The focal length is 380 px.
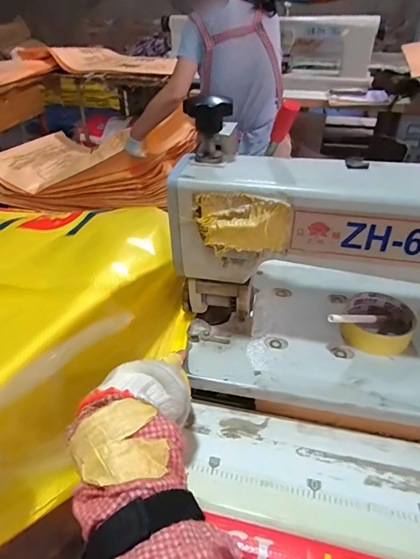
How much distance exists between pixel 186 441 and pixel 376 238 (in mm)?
282

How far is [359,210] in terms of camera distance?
0.33 meters

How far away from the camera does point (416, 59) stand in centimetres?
172.8

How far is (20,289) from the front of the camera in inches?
15.87

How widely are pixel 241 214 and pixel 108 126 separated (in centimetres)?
215.8

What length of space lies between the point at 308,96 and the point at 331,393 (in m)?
1.65

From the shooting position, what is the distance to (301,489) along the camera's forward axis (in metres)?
0.37

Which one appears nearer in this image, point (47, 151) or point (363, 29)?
point (363, 29)

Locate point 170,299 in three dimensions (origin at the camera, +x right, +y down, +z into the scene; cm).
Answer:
(-5.2, 2.6, 49.3)

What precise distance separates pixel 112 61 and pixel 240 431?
242.2cm

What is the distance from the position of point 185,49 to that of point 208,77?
0.369ft

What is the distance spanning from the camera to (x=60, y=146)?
2063mm

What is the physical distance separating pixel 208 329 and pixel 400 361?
22.3cm

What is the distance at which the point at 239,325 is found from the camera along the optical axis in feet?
1.55

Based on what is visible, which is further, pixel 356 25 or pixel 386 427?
pixel 356 25

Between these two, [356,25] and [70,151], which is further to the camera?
[70,151]

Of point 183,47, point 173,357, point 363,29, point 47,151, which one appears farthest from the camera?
point 47,151

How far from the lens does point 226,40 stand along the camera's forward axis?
4.085 feet

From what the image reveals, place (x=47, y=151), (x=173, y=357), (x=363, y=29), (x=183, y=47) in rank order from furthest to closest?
(x=47, y=151)
(x=363, y=29)
(x=183, y=47)
(x=173, y=357)

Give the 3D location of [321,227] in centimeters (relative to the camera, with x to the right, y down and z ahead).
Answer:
(10.2, -4.7, 34.5)

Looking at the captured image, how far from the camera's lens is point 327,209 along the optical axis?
33.4cm

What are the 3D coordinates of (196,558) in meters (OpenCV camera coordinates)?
(-0.007, 0.146, 0.197)

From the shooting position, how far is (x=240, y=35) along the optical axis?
124.8 centimetres
